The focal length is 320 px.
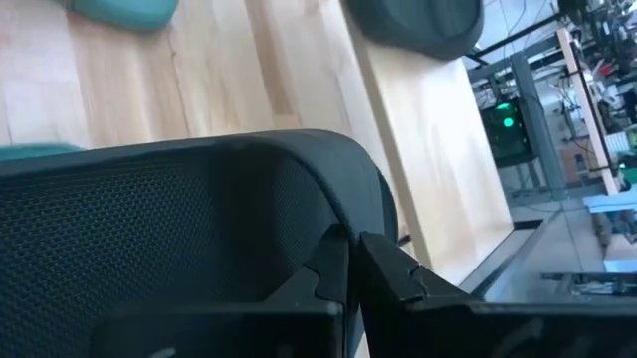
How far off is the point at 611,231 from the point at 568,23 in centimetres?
438.8

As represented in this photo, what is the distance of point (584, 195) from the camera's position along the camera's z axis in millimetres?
2444

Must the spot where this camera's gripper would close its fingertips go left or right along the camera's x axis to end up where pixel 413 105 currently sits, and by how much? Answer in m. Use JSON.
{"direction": "right", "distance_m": 0.071}

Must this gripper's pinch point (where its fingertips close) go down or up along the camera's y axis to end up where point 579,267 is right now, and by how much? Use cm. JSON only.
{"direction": "down", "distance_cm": 107.7}

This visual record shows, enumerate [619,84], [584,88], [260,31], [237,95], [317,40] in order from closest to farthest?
1. [237,95]
2. [260,31]
3. [317,40]
4. [584,88]
5. [619,84]

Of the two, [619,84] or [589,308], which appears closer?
[589,308]

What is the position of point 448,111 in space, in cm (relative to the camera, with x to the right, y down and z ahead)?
(13.1, -7.0, 32.8)

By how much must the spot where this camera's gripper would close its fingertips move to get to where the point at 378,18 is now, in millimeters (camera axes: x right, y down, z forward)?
(31, -133, 117)

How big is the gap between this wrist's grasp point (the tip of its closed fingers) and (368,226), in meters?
0.007

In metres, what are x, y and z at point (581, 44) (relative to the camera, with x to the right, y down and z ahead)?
(2.030, -1.060, 2.477)

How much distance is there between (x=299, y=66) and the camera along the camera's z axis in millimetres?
412

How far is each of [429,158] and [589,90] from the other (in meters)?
2.74

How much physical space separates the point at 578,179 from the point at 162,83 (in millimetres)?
3112

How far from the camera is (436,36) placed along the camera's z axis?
0.924 feet

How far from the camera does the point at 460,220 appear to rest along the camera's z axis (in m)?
0.29

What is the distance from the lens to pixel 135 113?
269 mm

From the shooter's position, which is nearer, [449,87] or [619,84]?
[449,87]

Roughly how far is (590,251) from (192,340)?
6.15 m

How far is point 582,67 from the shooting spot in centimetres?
229.2

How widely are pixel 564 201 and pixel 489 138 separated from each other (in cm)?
77.7

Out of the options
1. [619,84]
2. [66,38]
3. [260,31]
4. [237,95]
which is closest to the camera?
[66,38]

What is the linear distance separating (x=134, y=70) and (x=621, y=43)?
3.47 m

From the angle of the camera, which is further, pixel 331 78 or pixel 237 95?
pixel 331 78

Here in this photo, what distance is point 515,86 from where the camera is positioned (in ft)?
8.65

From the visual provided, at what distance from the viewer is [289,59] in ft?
1.32

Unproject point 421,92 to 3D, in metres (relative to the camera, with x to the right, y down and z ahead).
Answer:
(0.094, -0.081, 0.296)

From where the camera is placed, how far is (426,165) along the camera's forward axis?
276 millimetres
